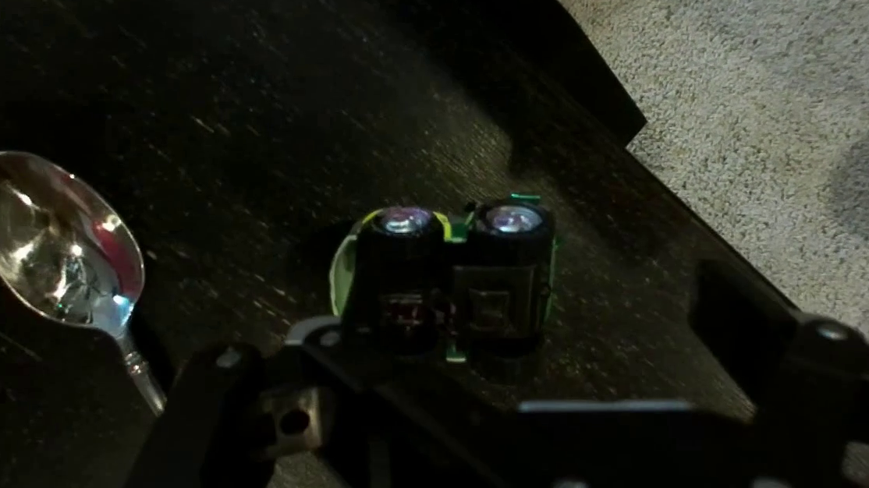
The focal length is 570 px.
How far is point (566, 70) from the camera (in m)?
0.544
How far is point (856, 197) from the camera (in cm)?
76.9
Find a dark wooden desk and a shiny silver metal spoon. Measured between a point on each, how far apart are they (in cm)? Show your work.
Dark wooden desk: at (204, 83), depth ≈ 22.4 cm
Shiny silver metal spoon: at (57, 239), depth ≈ 19.7 cm
Gap in the image plane ≈ 7.2 cm
Depth gap = 22.4 - 19.7 = 2.7 cm
Distance = √(gap in the image plane² + depth gap²) = √(7.2² + 2.7²) = 7.7 cm
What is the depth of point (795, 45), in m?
0.747
